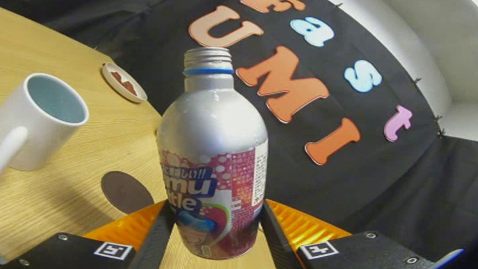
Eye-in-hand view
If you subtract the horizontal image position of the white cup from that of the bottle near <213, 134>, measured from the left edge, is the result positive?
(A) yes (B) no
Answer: A
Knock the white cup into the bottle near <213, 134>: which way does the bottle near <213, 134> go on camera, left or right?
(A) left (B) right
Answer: B
